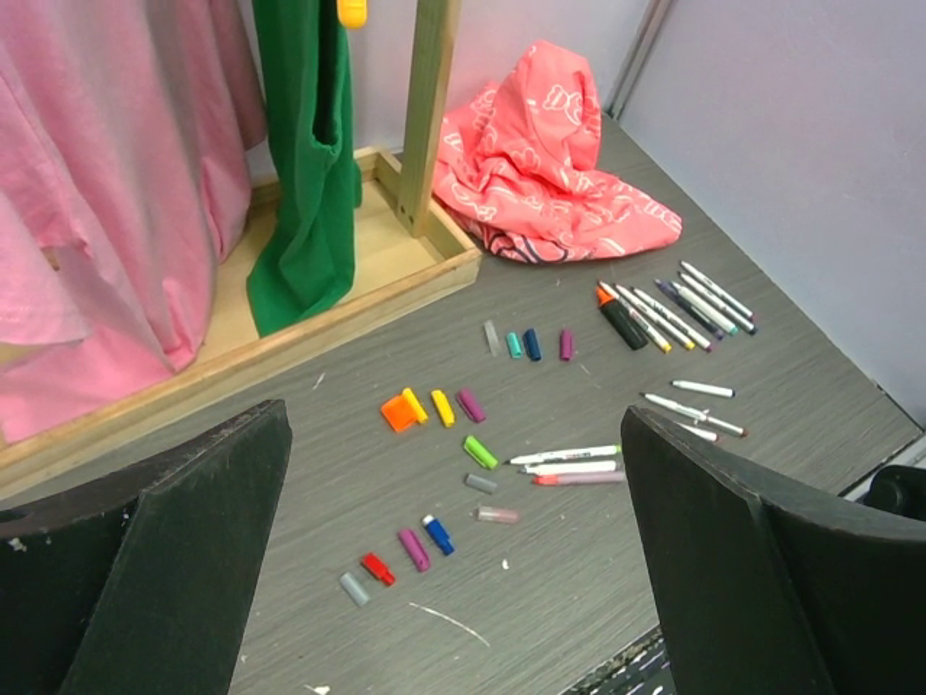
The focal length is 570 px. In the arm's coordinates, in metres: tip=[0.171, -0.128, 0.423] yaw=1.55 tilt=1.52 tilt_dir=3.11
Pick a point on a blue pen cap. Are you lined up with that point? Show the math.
Blue pen cap: pixel (436, 529)
Going straight down, the gripper lands at: (371, 653)
Gap right in the picture: about 0.050 m
Gap up in the picture: about 0.105 m
Picture right, in the arm's axes = (cos(yaw), sin(yaw)) = (cos(1.55), sin(1.55)) = (0.021, 1.000)
Picture up, in the arm's axes = (-sin(yaw), cos(yaw)) = (-1.000, 0.021)
Move = gap right * picture right + gap up * picture up = 0.050 * (0.021, 1.000) + 0.105 * (-1.000, 0.021) = (-0.104, 0.052) m
New position = tip + move = (0.171, -0.128) + (-0.104, 0.052) = (0.067, -0.076) m
Distance to move = sqrt((-0.104)^2 + 0.052^2) = 0.116 m
Lined up (within 0.02 m)? 0.116 >= 0.02, so no
